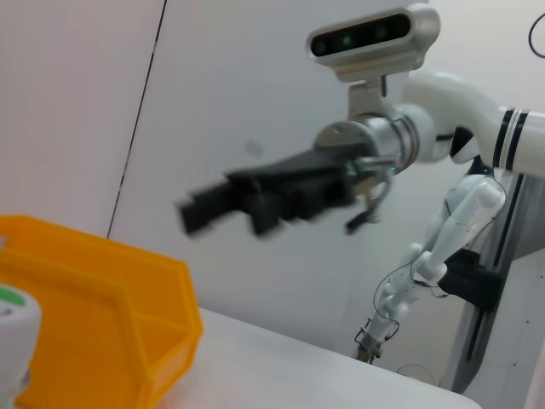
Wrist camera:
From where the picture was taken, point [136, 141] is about 33.8 in away.
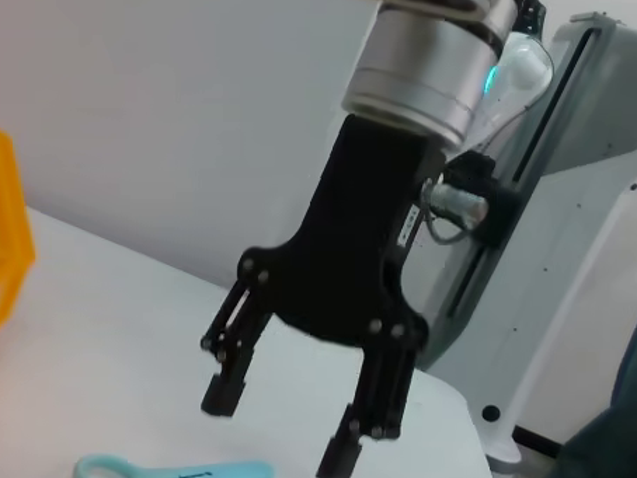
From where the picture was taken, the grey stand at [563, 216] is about 77.5 in away.
